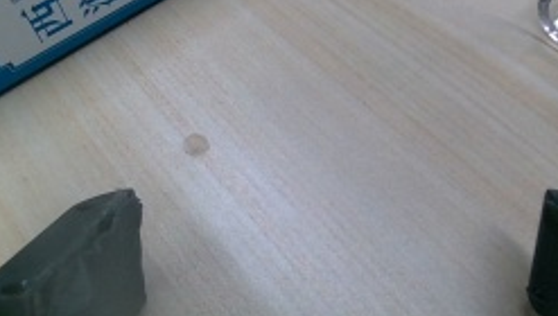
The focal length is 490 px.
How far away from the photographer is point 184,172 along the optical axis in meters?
0.116

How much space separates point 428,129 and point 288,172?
3.6cm

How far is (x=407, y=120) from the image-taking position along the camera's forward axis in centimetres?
12.1

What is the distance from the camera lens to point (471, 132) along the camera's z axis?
0.119m

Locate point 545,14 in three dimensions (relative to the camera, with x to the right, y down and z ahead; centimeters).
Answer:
(7.6, -4.1, 13.9)

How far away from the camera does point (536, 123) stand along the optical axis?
12.0 cm

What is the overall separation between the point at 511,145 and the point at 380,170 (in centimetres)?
3.3

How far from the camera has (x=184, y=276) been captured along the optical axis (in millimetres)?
102

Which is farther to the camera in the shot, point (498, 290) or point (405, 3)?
point (405, 3)

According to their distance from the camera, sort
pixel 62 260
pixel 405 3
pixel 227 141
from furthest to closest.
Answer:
pixel 405 3, pixel 227 141, pixel 62 260

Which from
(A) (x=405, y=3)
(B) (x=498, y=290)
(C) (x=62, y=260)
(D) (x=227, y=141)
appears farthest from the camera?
(A) (x=405, y=3)

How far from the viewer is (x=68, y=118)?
0.126 meters

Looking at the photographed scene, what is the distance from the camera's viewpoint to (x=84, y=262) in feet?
0.230

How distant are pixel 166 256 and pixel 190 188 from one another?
1.7 cm

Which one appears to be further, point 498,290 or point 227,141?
point 227,141

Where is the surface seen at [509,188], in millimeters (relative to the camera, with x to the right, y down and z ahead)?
(53, 7, 110)

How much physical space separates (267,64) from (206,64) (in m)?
0.016

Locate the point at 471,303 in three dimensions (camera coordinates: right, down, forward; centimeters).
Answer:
(3.9, 2.9, 9.6)

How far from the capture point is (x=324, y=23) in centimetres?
14.0

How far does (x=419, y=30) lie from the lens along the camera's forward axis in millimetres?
138

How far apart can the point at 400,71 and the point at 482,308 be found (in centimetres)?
6.4

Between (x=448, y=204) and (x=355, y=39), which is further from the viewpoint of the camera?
(x=355, y=39)

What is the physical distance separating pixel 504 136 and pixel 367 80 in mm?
37
